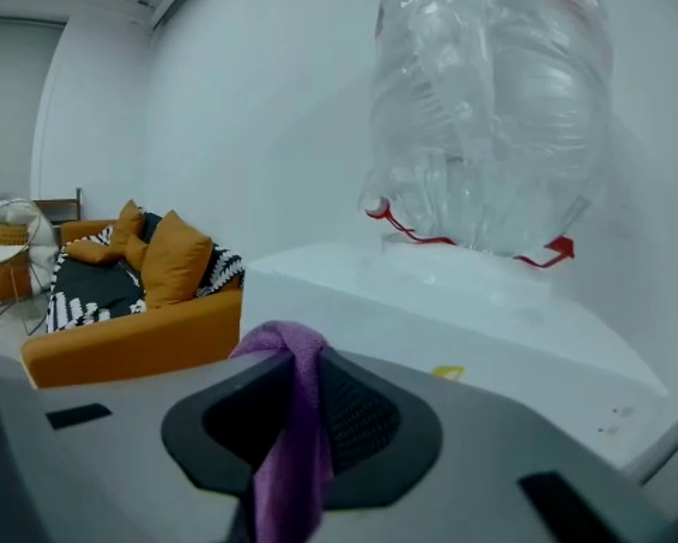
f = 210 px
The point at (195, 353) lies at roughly 52.7 cm from the camera.
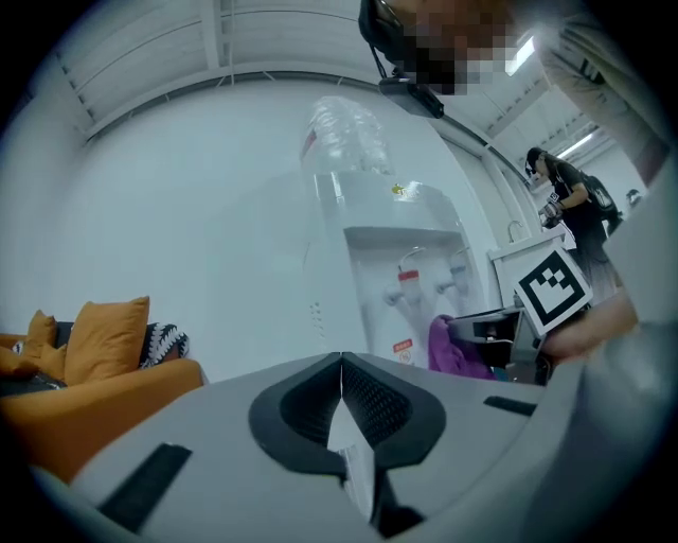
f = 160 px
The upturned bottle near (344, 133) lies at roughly 33.2 cm from the camera.
